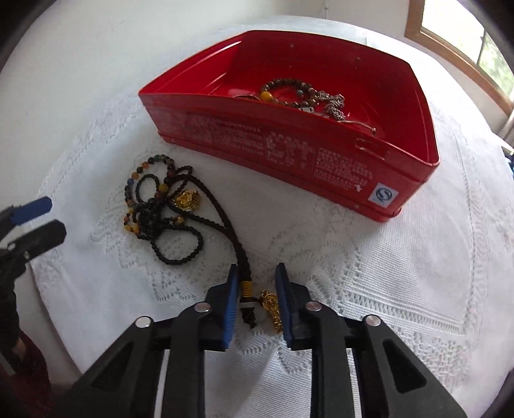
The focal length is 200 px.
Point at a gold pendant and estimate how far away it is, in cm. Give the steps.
Pixel: (188, 201)
Edges: (184, 211), (189, 189)
Size in the image = √((189 - 184)² + (211 - 189)²) = 23 px
True size ≈ 1.8 cm
Depth = focal length · true size / size in the image = 200 · 1.8 / 23 = 15.7 cm
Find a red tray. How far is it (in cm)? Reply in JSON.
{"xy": [368, 173], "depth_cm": 9.8}
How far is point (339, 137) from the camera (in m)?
0.090
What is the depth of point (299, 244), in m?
0.130
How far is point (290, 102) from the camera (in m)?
0.187
